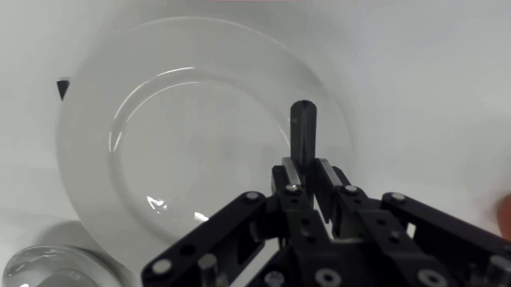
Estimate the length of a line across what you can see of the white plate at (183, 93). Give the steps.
Actual size ~ 24.6 cm
Edge pixels: (65, 185), (306, 65)
Size in the image = sqrt((306 - 65)**2 + (185 - 65)**2) = 269 px
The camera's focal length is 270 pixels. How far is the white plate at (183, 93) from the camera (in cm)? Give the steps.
Distance = focal length * actual size / size in the image = 270 * 24.6 / 269 = 24.7 cm
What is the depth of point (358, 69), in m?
0.224
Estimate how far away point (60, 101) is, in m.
0.255
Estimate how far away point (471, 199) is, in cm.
24.7
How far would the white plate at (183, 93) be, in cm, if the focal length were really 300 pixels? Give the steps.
Distance = focal length * actual size / size in the image = 300 * 24.6 / 269 = 27.4 cm
